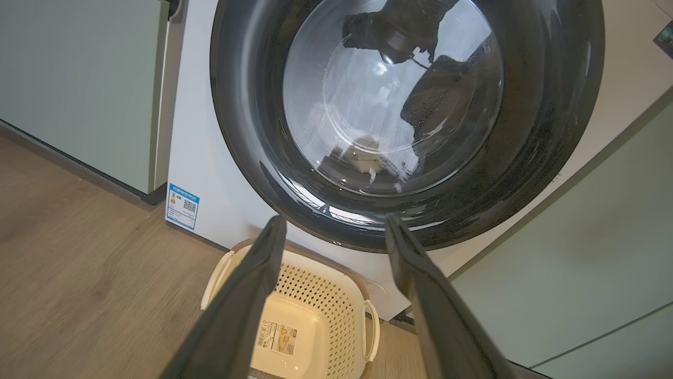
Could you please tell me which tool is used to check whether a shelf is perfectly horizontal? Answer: A spirit level
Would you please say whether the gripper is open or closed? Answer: The gripper is open, with a gap between its two fingers.
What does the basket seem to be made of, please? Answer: The basket seems to be made of cream-coloured plastic.
The surface at 591,59 is how far from the door near 247,132 (cm)? Leave out the unit. Answer: 43.1
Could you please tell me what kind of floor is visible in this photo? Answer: A brown wood-look floor
